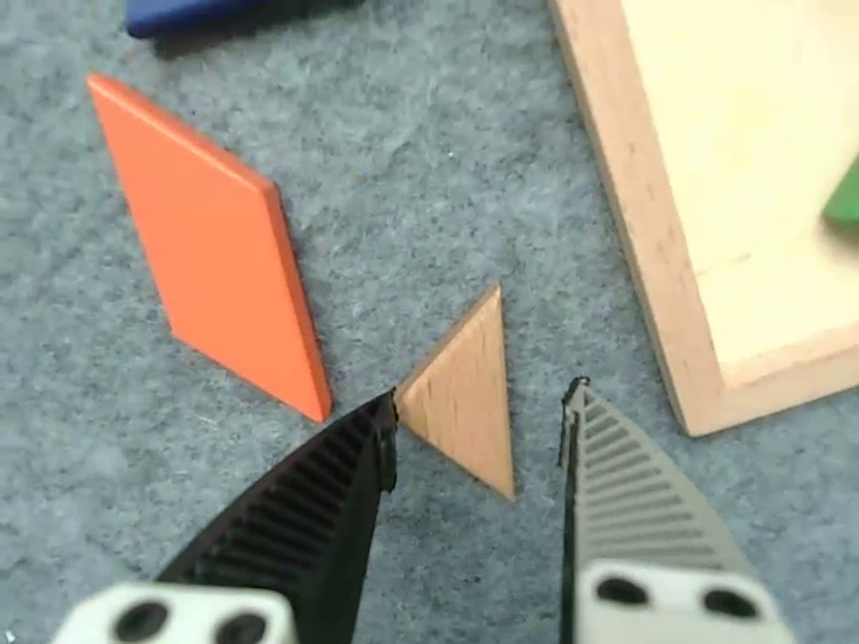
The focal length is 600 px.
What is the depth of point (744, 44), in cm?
10.4
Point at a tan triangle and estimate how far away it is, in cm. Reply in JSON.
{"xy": [451, 401], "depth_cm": 11.9}
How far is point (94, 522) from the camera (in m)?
0.147
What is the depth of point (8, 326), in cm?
12.9
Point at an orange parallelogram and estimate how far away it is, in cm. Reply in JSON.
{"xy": [210, 222], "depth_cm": 11.0}
